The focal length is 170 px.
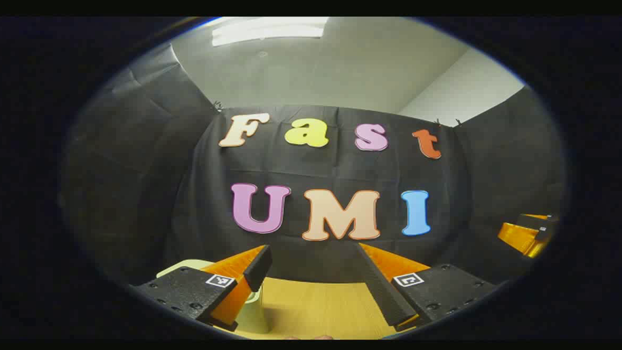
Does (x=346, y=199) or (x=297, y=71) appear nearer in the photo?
(x=346, y=199)

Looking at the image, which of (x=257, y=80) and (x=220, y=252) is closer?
(x=220, y=252)

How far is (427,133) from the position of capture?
2.550 feet

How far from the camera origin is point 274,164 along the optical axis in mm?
799

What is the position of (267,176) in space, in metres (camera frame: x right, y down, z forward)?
(-0.205, 0.008, 0.773)

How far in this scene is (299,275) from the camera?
2.146 feet

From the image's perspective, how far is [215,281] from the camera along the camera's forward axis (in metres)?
0.064

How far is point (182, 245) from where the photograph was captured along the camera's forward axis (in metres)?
0.689

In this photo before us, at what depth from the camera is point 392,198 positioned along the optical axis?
27.33 inches

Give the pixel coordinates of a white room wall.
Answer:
(467, 94)

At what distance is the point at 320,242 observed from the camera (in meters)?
0.663

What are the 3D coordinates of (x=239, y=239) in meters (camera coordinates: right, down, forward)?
(-0.346, 0.353, 0.696)

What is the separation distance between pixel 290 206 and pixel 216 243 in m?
0.475

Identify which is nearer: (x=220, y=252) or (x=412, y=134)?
(x=220, y=252)

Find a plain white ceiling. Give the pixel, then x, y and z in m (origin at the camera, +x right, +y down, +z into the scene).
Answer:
(346,67), at (0.451, -1.593, 1.710)

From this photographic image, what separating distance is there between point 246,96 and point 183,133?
1.866m

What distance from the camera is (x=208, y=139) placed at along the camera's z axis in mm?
907

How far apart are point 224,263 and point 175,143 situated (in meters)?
0.934

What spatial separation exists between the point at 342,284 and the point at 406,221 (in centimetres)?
49.0
